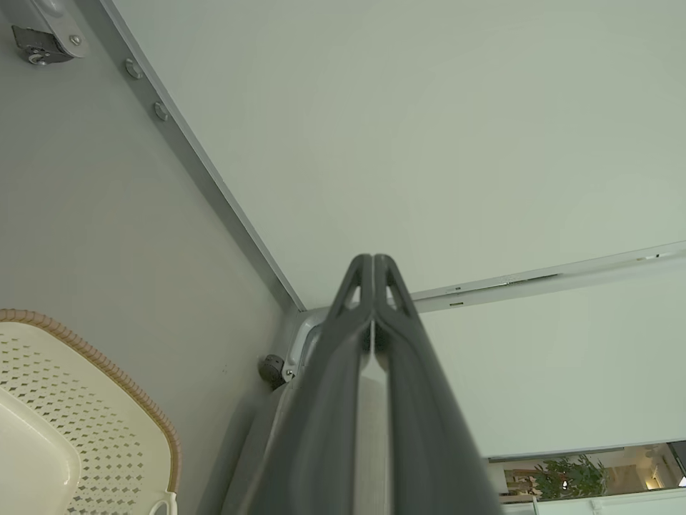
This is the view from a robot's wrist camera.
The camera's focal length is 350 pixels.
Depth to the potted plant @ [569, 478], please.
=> That's 397.1 cm.
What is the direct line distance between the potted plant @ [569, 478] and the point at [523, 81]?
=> Around 509.2 cm.
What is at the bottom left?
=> It is a cream plastic basket with a tan rim.
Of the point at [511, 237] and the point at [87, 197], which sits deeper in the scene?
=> It's the point at [511, 237].
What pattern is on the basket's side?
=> Rows of small holes.
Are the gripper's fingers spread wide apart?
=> No, the fingertips are together.
